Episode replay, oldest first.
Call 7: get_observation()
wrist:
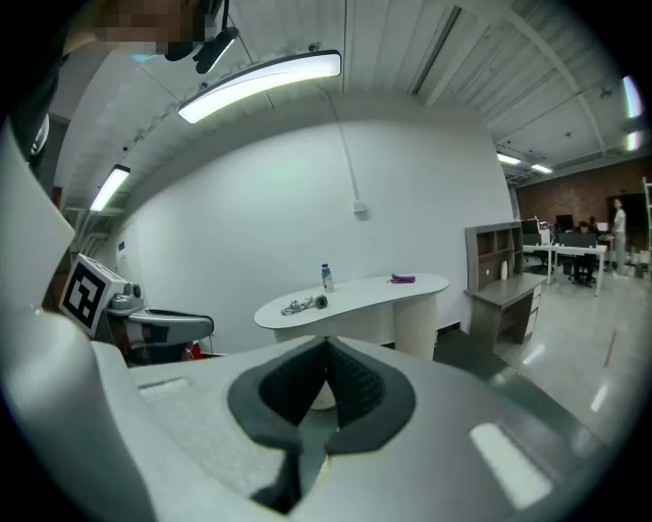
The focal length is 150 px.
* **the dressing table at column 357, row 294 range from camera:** 883mm.
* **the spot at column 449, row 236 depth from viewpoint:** 1188mm.
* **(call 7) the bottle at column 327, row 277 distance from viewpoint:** 1012mm.
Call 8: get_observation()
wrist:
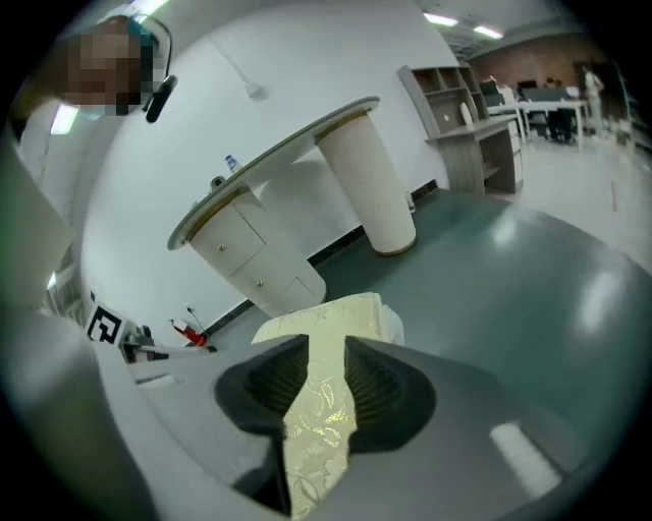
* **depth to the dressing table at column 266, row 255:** 629mm.
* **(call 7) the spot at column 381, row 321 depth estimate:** 1262mm.
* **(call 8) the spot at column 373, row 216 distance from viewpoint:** 747mm.
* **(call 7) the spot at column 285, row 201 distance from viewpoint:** 1206mm.
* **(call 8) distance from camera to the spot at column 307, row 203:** 1040mm.
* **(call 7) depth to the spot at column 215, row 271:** 1266mm.
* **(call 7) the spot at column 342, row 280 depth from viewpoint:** 1241mm.
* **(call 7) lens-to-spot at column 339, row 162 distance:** 1171mm.
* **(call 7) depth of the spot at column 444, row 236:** 1190mm.
